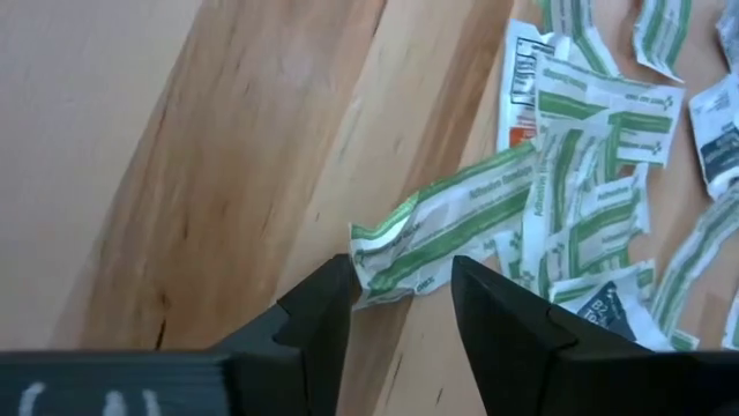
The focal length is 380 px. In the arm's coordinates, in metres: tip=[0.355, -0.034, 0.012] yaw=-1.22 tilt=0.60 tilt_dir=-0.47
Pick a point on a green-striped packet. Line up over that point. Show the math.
Green-striped packet: at (442, 225)
Where the gripper would land: (397, 274)
Offset right in the picture ~ 0.016 m
Offset up in the picture ~ 0.014 m
Picture right, in the arm's axes = (cos(yaw), sin(yaw)) = (cos(-1.22), sin(-1.22)) = (0.344, -0.939)
Picture up, in the arm's axes = (-sin(yaw), cos(yaw)) = (0.939, 0.344)
Move = offset right * picture right + offset up * picture up = 0.016 * (0.344, -0.939) + 0.014 * (0.939, 0.344) = (0.019, -0.010) m
Goal = tip + move = (0.355, -0.034) + (0.019, -0.010) = (0.374, -0.044) m
Distance to move = sqrt(0.019**2 + (-0.010)**2) = 0.021 m
Lined up already (within 0.02 m)? 0.021 >= 0.02, so no
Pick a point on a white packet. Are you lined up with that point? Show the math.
White packet: at (714, 104)
Where the gripper would land: (397, 274)
Offset right in the picture ~ 0.182 m
Offset up in the picture ~ 0.076 m
Picture right, in the arm's axes = (cos(yaw), sin(yaw)) = (cos(-1.22), sin(-1.22)) = (0.344, -0.939)
Picture up, in the arm's axes = (-sin(yaw), cos(yaw)) = (0.939, 0.344)
Move = offset right * picture right + offset up * picture up = 0.182 * (0.344, -0.939) + 0.076 * (0.939, 0.344) = (0.134, -0.145) m
Goal = tip + move = (0.355, -0.034) + (0.134, -0.145) = (0.489, -0.179) m
Distance to move = sqrt(0.134**2 + (-0.145)**2) = 0.197 m
Lined up (within 0.02 m)? 0.197 >= 0.02, so no
